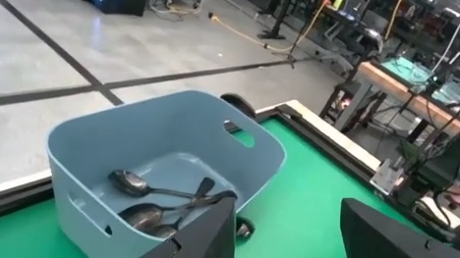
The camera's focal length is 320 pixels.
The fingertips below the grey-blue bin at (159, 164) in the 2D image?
Yes.
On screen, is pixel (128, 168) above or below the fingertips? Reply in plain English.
In the 2D image, pixel (128, 168) is above the fingertips.
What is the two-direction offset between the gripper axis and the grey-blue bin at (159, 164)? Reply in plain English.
It's 167 millimeters left and 124 millimeters down.
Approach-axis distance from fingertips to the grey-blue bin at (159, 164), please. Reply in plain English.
Around 364 millimeters forward.
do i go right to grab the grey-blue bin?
No
